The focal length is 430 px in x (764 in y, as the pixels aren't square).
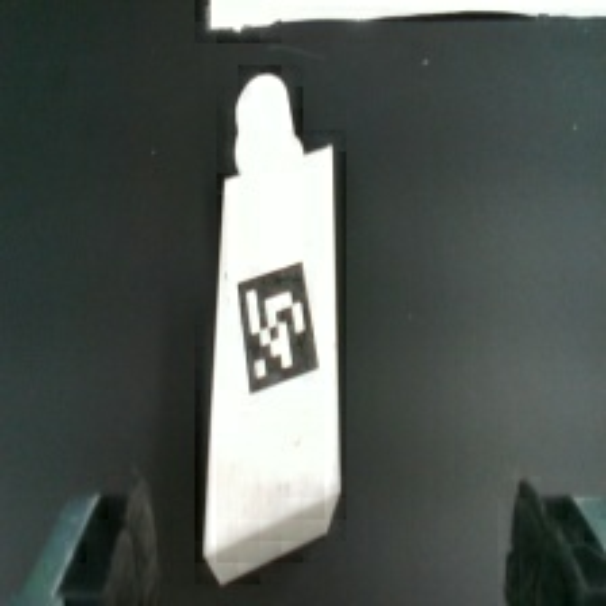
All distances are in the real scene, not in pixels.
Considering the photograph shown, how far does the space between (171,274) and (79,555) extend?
97 mm

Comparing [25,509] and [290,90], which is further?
[290,90]

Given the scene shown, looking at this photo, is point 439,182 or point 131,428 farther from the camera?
point 439,182

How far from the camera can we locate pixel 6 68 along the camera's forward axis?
181 millimetres

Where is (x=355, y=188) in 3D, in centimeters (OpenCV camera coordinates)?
(2.0, -2.6, 17.7)

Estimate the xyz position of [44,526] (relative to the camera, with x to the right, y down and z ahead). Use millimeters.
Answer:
(-84, 41, 136)

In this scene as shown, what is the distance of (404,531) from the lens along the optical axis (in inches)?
5.61

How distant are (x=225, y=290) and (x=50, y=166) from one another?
9.6cm

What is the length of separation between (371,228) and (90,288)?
108 mm

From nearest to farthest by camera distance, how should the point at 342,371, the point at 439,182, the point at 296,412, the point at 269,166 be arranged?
the point at 296,412
the point at 269,166
the point at 342,371
the point at 439,182

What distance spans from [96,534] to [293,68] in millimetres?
146

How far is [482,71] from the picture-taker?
19.7cm

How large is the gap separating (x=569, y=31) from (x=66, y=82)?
231 mm

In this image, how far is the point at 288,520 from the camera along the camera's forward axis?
109mm

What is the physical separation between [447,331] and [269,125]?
79mm

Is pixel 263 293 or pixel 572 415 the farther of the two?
pixel 572 415

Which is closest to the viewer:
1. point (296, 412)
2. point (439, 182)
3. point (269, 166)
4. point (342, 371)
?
point (296, 412)

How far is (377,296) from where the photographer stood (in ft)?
0.540

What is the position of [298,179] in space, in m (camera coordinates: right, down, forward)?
(-0.003, -0.021, 0.134)

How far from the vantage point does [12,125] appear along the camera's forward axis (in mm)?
174

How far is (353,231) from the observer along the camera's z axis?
171 millimetres

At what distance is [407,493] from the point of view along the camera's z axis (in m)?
0.146

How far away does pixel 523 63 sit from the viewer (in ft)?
0.656
